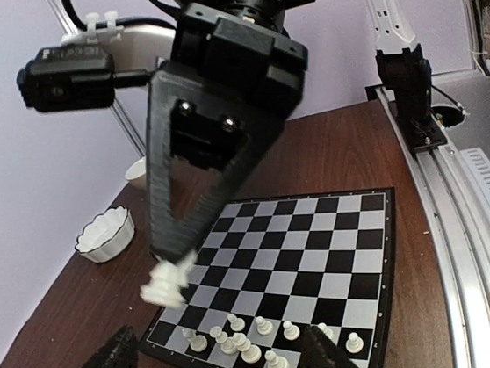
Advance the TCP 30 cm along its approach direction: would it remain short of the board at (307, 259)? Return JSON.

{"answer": false}

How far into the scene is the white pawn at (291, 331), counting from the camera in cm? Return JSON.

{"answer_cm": 25.4}

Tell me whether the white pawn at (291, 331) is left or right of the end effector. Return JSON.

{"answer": "right"}

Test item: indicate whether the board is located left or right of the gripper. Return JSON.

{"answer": "right"}

